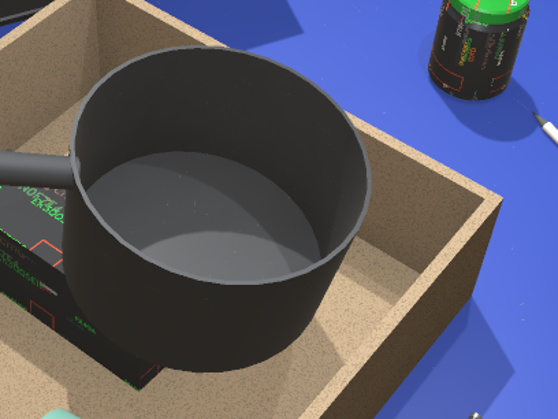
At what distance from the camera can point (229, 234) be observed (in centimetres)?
86.0

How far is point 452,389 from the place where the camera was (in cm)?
88.5

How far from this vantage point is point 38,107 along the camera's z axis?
100.5 cm

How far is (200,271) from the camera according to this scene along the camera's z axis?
0.83 metres

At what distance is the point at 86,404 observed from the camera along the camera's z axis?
85.0cm

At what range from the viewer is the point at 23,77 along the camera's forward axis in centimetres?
96.4

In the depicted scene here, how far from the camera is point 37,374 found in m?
0.86

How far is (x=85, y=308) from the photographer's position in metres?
0.79
